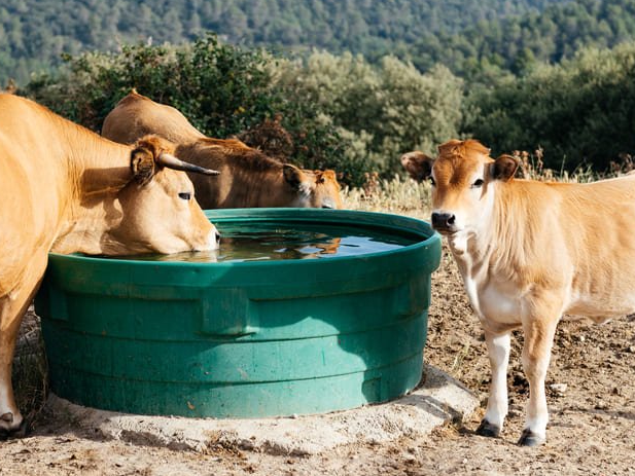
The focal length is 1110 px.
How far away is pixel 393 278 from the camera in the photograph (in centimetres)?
612

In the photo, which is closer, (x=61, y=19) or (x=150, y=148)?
(x=150, y=148)

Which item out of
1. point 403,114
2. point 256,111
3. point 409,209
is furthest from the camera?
point 403,114

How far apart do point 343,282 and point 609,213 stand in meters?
1.61

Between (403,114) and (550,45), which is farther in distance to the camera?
(550,45)

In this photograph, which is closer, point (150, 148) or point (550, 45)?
point (150, 148)

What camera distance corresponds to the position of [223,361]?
5.83 m

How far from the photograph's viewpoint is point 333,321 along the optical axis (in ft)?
19.7

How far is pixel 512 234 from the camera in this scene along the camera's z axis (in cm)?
599

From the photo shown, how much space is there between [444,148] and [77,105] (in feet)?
37.1

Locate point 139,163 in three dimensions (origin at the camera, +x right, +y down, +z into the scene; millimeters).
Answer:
(-1079, -449, 6656)

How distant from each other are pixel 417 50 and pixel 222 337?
185ft

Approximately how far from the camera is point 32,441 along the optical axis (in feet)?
19.6

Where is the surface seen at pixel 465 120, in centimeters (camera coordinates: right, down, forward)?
(502, -398, 3770)

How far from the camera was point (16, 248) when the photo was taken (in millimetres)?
5775

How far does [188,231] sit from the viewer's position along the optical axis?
22.5ft

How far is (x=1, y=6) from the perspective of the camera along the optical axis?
6034 cm

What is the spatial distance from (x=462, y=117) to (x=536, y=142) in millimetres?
3089

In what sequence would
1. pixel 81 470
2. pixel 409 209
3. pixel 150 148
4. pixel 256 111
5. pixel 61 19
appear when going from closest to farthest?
pixel 81 470, pixel 150 148, pixel 409 209, pixel 256 111, pixel 61 19

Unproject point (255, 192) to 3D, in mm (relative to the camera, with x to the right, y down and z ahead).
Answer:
(-529, -388, 9447)

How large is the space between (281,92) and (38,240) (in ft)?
42.7

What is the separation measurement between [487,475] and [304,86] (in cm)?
2926

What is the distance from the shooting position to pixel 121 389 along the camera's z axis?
6018 mm
